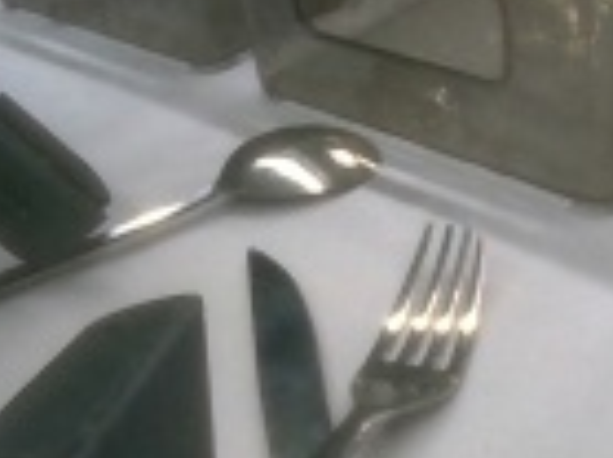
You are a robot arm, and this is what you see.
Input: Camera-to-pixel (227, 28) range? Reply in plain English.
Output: Pixel (227, 28) appears at a camera distance of 0.373 metres.
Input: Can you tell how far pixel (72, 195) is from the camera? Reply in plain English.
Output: The distance from the camera to pixel (72, 195) comes out to 0.270 metres.
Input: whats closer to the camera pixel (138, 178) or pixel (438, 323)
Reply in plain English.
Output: Between pixel (138, 178) and pixel (438, 323), the lens is nearest to pixel (438, 323).
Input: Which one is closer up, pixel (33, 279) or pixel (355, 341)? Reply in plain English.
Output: Looking at pixel (33, 279) and pixel (355, 341), the camera sits closer to pixel (355, 341).
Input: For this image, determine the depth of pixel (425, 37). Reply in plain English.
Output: The z-distance from the camera to pixel (425, 37) is 0.308 metres.
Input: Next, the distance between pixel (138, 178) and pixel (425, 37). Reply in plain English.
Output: Pixel (138, 178) and pixel (425, 37) are 0.103 metres apart.
